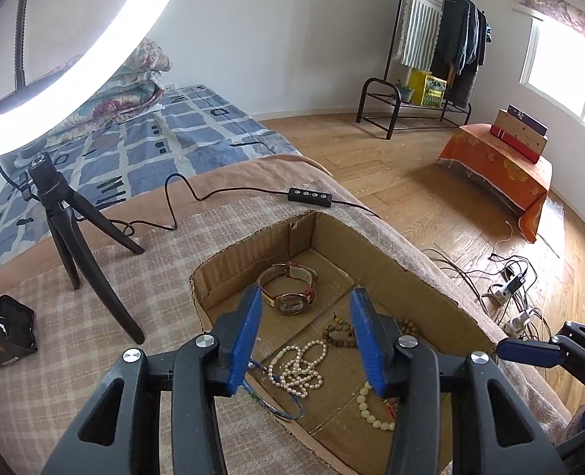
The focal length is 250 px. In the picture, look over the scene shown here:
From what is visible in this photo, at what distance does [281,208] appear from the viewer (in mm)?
377

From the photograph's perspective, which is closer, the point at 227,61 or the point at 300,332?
the point at 300,332

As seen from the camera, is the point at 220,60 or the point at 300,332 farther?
the point at 220,60

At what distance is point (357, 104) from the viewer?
1848mm

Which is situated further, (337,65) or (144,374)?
(337,65)

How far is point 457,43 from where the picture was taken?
1156 millimetres

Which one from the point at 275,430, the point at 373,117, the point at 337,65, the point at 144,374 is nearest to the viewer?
the point at 144,374

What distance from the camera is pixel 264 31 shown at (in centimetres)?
112.0

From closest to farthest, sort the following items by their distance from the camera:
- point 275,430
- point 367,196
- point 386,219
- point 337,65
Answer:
point 275,430 < point 386,219 < point 367,196 < point 337,65

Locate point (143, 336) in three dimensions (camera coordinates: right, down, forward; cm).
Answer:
(-15.8, 10.5, 21.8)

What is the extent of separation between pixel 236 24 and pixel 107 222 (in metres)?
1.426

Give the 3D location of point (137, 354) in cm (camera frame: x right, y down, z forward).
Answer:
(-5.2, 4.0, 6.6)

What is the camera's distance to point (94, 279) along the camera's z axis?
17.8 centimetres

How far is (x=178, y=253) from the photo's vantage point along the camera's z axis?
29.9cm

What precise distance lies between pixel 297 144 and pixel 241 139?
783 mm

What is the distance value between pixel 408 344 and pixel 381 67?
7.514 ft

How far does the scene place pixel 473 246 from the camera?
83.7cm

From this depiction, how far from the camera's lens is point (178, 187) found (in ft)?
1.305

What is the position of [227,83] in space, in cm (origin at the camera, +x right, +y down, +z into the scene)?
(-40.3, -91.2, 126.6)

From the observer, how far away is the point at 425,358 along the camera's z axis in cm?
6.4

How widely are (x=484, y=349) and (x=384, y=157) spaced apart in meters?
1.308

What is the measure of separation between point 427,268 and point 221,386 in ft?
1.123

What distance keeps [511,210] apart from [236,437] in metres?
1.670
